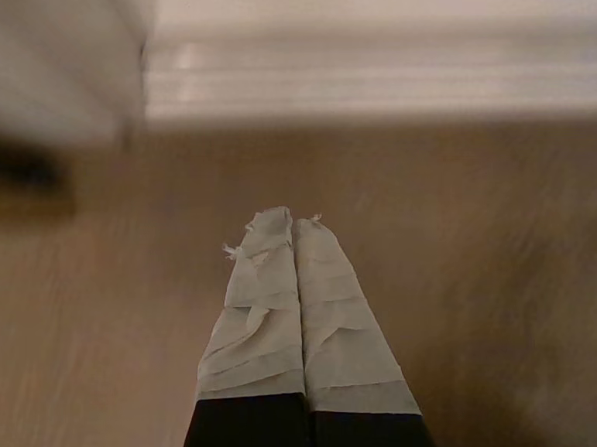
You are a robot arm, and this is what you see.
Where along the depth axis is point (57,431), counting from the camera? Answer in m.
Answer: 0.692 m from the camera.
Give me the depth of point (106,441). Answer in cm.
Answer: Somewhere near 70.2 cm.
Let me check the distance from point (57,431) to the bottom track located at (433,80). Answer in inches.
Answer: approx 28.7 in
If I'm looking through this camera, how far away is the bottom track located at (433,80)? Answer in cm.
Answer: About 69.3 cm.
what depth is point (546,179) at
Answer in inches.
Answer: Around 31.1 in.
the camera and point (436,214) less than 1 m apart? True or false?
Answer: true
